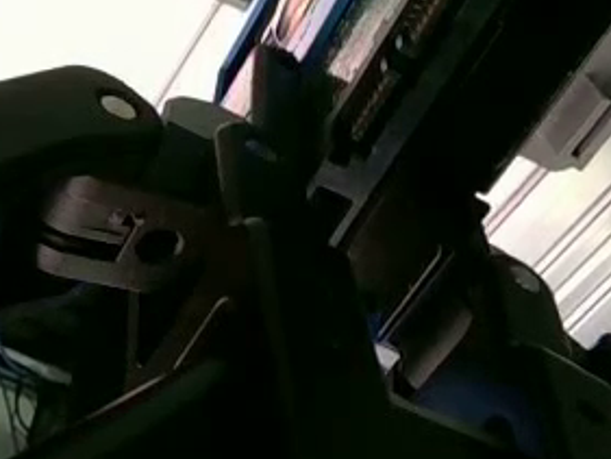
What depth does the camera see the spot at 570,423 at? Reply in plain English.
It's 3.7 in away.

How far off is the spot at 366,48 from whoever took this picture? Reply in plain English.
Maybe 5.1 in.

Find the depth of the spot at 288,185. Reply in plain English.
It's roughly 4.5 in from the lens.

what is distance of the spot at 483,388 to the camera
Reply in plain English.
4.3 in.

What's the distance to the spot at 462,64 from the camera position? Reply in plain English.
I'd say 4.7 in.

